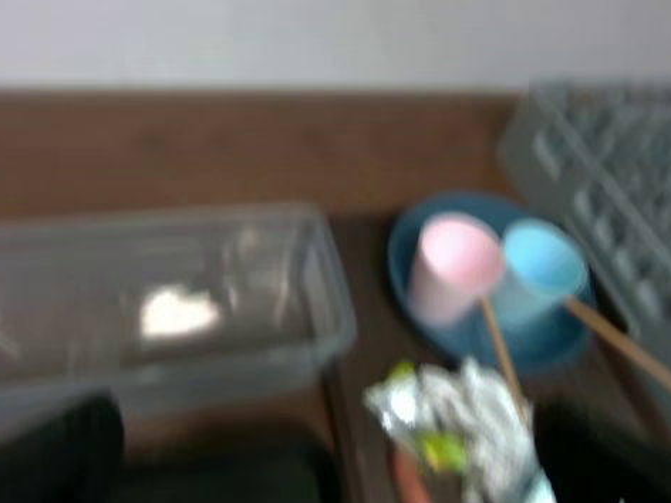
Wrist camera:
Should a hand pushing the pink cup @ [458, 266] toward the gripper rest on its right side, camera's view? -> yes
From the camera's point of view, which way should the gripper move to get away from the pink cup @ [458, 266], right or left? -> left
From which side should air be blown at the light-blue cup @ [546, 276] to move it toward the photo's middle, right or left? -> right
